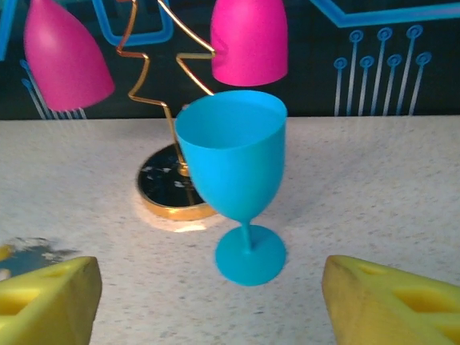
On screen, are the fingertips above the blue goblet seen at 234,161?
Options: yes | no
no
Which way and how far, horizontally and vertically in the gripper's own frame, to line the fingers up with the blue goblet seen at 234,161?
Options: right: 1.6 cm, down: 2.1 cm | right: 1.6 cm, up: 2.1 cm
right: 1.6 cm, down: 2.1 cm
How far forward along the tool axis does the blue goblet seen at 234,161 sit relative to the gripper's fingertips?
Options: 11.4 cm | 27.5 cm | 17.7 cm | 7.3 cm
11.4 cm
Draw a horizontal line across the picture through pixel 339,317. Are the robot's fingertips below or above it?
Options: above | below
above
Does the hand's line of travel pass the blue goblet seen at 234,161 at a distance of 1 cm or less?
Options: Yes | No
No
